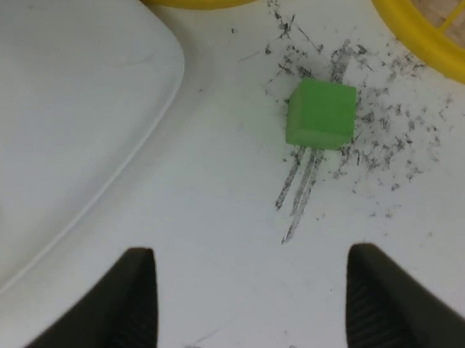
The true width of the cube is 1.7 in.
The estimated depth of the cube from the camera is 13.9 in.
